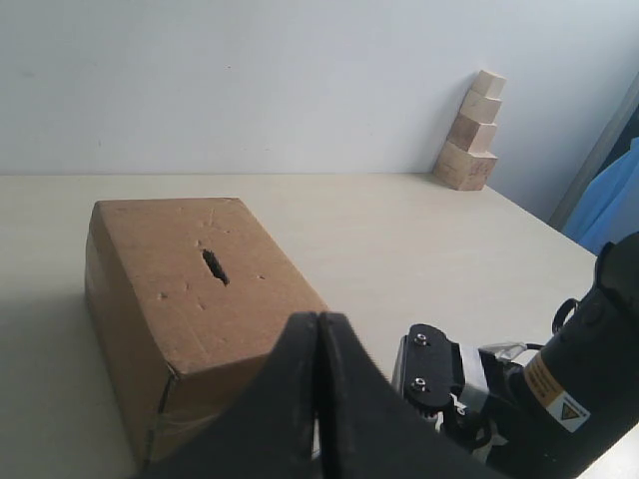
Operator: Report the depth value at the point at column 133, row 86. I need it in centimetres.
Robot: 61.5 centimeters
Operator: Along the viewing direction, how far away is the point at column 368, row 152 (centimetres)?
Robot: 92.0 centimeters
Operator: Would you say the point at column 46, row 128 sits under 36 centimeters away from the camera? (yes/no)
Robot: no
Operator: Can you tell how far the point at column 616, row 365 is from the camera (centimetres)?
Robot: 24.9 centimeters
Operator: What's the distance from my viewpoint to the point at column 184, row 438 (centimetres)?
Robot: 32.1 centimeters
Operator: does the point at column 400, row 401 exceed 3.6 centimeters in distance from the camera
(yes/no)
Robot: yes
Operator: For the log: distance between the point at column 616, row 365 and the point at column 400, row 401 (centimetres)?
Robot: 22.2 centimeters
